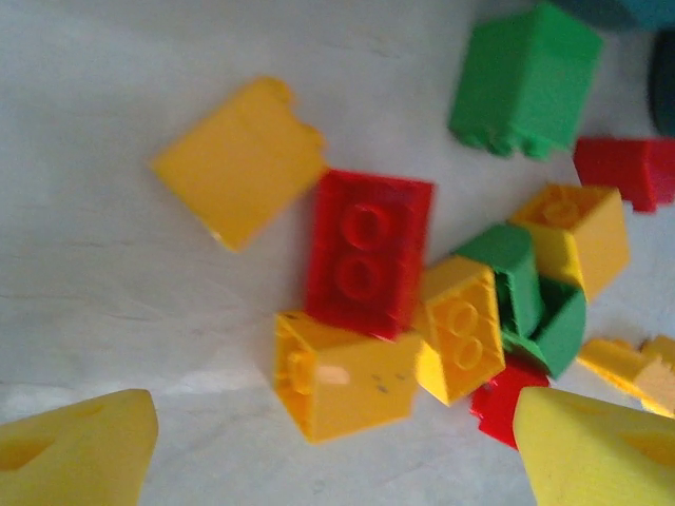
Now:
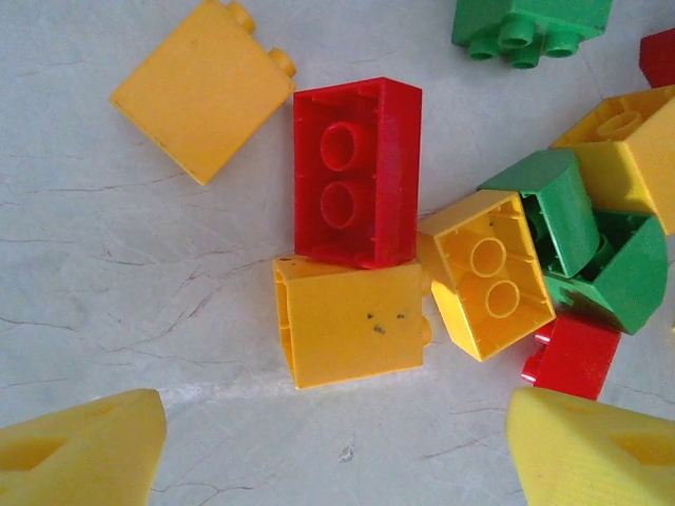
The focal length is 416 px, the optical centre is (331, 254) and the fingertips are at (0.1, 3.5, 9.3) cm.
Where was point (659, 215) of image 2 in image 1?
[585, 289]
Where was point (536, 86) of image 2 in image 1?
[502, 170]
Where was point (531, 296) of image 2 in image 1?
[490, 351]
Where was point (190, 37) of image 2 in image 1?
[240, 116]
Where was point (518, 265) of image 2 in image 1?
[484, 326]
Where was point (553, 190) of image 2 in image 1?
[519, 270]
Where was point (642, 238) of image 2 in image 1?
[571, 306]
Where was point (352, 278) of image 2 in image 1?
[367, 346]
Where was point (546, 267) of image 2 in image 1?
[503, 326]
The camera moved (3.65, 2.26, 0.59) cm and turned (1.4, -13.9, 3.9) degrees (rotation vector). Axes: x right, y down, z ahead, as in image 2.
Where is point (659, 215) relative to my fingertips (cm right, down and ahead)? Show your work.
Match in image 1: (585, 289)
Lens distortion: small
Corrected for the turn = (585, 289) rotated by (-1.4, 13.9, -3.9) degrees = (755, 283)
Shift in x = 755 − 659 = 96 px
Pixels from centre = 755 − 331 = 424 px
Depth = (focal length × move right − pixels from centre × move ahead) / shift = (416 × 3.65 − 424 × 0.59) / 96 = (1518.4 − 250.16) / 96 = 1268.24 / 96 = 13.2 cm
Right of the camera ≈ 10.6 cm
Down from the camera ≈ -1.3 cm
From the fingertips = (right, down, depth) − fingertips = (10.6, -1.3, 13.2) − (0.1, 3.5, 9.3) = (10.5, -4.8, 3.9) cm
Between the fingers? no
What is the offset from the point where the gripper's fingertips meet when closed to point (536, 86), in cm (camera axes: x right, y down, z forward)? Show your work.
Match in image 1: (502, 170)
Lens distortion: small
Corrected for the turn = (502, 170) rotated by (-1.4, 13.9, -3.9) degrees = (627, 153)
Shift in x = 627 − 536 = 91 px
Pixels from centre = 627 − 331 = 296 px
Depth = (focal length × move right − pixels from centre × move ahead) / shift = (416 × 3.65 − 296 × 0.59) / 91 = (1518.4 − 174.64) / 91 = 1343.76 / 91 = 14.8 cm
Right of the camera = (x − centre x) × depth / focal length = (536 − 331) × 14.8 / 416 = 7.3 cm
Down from the camera = (y − centre y) × depth / focal length = (86 − 254) × 14.8 / 416 = -6.0 cm
From the fingertips = (right, down, depth) − fingertips = (7.3, -6.0, 14.8) − (0.1, 3.5, 9.3) = (7.2, -9.5, 5.5) cm
Between the fingers? no
